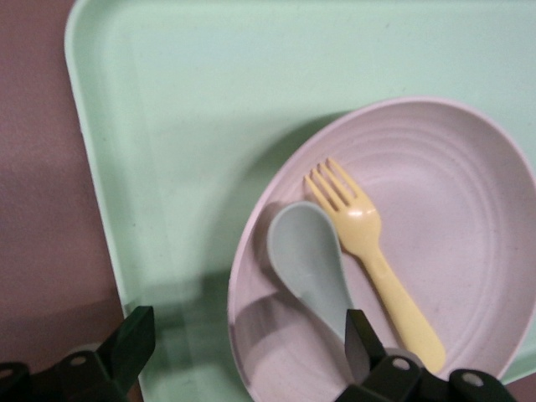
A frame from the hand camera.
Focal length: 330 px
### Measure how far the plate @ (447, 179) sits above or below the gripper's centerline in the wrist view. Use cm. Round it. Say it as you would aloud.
Up seven centimetres

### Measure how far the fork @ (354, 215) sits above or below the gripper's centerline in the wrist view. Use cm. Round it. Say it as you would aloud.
Up six centimetres

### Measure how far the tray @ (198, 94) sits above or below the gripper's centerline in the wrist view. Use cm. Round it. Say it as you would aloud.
Up eleven centimetres

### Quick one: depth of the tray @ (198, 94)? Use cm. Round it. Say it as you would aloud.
Fifteen centimetres

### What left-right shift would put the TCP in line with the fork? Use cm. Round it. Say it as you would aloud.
Right five centimetres

